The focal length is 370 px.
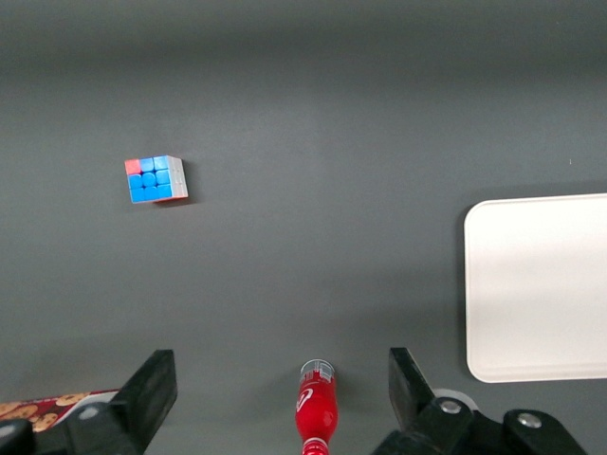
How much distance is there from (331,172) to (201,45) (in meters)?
0.250

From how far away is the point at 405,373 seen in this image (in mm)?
123

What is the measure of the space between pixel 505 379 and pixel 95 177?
0.665m

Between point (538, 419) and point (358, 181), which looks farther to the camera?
point (358, 181)

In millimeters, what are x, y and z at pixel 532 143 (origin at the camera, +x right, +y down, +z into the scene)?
(312, -123, 503)

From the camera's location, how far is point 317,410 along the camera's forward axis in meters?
0.414

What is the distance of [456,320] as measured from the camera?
53.2 cm

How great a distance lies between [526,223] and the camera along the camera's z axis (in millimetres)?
513

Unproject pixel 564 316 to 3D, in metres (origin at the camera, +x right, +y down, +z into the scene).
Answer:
(0.372, 0.120, 0.526)

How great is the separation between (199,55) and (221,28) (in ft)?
0.153

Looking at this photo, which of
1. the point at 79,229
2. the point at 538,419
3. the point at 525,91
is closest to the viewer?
the point at 538,419

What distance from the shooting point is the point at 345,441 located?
0.557m

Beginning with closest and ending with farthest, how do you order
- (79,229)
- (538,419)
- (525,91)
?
(538,419) → (525,91) → (79,229)

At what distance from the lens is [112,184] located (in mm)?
526

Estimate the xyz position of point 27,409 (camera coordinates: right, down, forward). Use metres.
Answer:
(-0.416, 0.263, 0.547)

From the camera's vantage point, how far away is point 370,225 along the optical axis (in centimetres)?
52.2

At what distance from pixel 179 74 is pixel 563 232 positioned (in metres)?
0.580

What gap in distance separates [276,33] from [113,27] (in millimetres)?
225

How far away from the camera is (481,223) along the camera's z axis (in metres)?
0.515

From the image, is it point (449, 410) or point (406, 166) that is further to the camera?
point (406, 166)

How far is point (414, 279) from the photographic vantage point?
0.528 meters

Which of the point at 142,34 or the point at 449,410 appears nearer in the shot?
the point at 449,410

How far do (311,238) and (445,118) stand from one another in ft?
0.814
